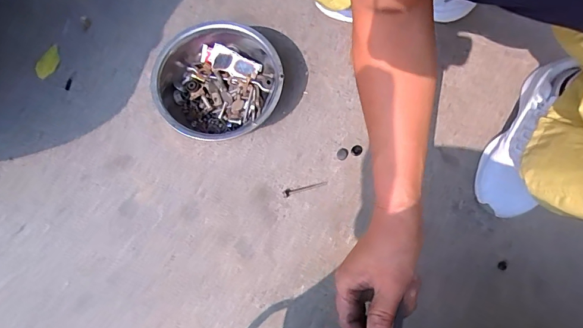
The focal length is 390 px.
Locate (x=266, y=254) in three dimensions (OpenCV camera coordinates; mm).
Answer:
(-37, 129, 562)

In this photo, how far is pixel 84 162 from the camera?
58.9 centimetres

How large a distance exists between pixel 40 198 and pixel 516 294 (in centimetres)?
69.7

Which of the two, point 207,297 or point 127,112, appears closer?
point 207,297

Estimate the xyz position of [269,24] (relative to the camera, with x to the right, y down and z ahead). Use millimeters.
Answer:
(-39, -248, 669)

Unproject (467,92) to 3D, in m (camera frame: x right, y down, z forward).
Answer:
(0.285, -0.117, 0.626)

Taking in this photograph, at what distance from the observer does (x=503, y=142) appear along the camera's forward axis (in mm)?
557

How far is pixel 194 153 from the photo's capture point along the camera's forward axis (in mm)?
602

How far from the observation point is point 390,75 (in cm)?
38.5

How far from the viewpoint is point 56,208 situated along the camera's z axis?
1.870 ft

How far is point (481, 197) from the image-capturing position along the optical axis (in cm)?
55.8

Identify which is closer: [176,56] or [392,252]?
[392,252]

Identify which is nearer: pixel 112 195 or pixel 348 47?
pixel 112 195

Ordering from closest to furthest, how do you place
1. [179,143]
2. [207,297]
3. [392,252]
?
1. [392,252]
2. [207,297]
3. [179,143]

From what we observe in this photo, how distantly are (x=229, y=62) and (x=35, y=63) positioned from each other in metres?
0.33

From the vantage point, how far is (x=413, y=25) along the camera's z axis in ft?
1.27

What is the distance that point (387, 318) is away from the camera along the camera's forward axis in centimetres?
34.5

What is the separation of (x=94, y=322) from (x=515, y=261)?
1.941 feet

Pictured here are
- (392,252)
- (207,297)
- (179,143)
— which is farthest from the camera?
(179,143)

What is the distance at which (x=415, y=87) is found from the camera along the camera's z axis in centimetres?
39.2

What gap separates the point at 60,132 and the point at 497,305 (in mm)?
693

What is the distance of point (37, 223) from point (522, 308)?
69.4cm

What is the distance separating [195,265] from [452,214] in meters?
0.38
